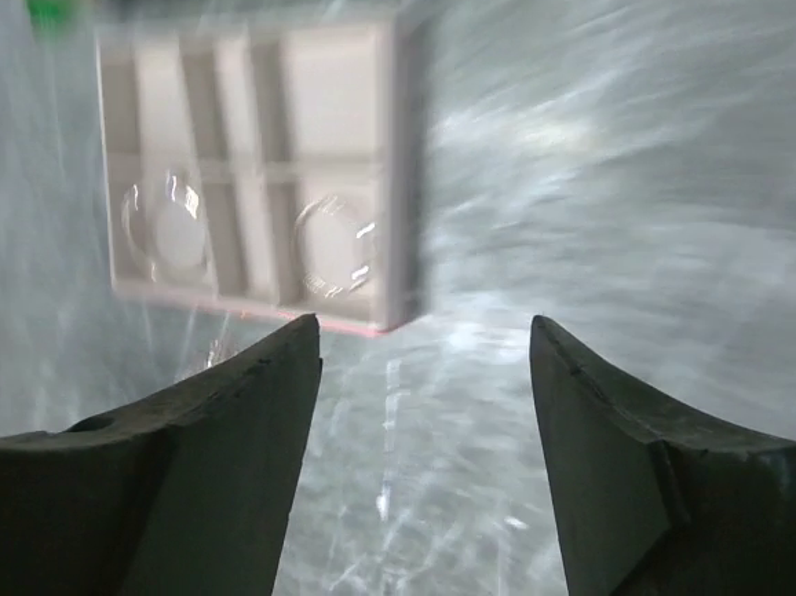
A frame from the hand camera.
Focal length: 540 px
[request] Camera distance of the beige compartment tray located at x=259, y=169?
[1] 57.4 centimeters
[2] 34.6 centimeters
[reply] [2]
[request] Does the beige compartment tray lie on the left-hand or right-hand side of the gripper?
[1] left
[2] right
[reply] [1]
